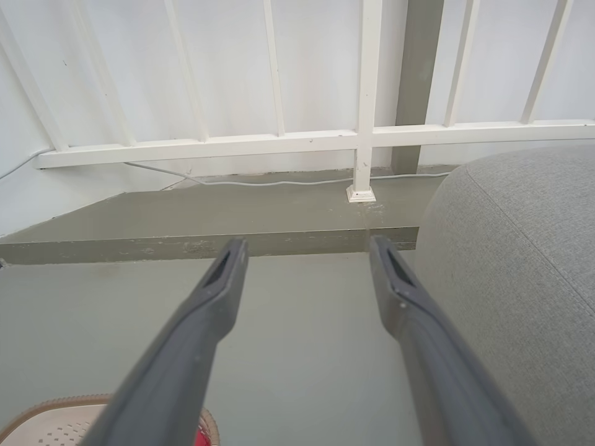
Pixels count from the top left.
How far away does the spot at pixel 4,334 sit from the point where this was shot (centimeters)? Reply in plain English. Its depth is about 62.4 cm.
How much farther than the spot at pixel 92,290 is the spot at pixel 385,121 from the camera (centimeters)? Reply in plain English. 25.5 cm.
Looking at this photo, is the spot at pixel 19,45 or the spot at pixel 506,105 farther from where the picture was taken? Reply in plain English. The farther one is the spot at pixel 506,105.
How distant is the spot at pixel 317,333 from the spot at pixel 506,105 (centimeters)? Reply in plain English. 74.7 cm
How far back from the lens is the spot at pixel 317,333 (centimeters)? Reply in plain English. Its depth is about 57.9 cm.
how far apart the spot at pixel 539,46 and the spot at pixel 4,334
(Unit: centimeters) Reply in plain English. Somewhere around 136.8 cm.
Tell me the distance from the viewpoint to the spot at pixel 539,46. (Unit: centimeters) Reply in plain English. 69.2 cm.
Find the real distance, not the image one, between the spot at pixel 19,45 and the spot at pixel 92,290. (Unit: centimeters) Reply in plain English. About 58.0 cm, straight-line.
